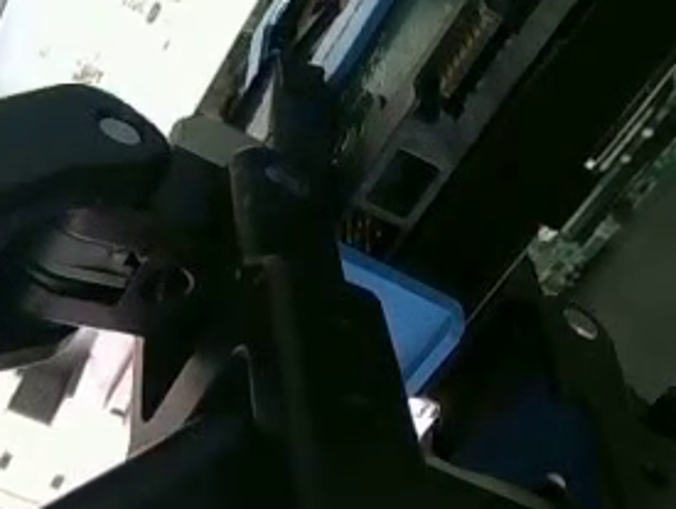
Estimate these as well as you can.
closer to camera: pixel <57, 382> or pixel <20, 229>? Answer: pixel <20, 229>
From the camera, how far is pixel <559, 67>? Answer: 10.9 cm
Camera distance of pixel <25, 183>? Answer: 9.3 cm
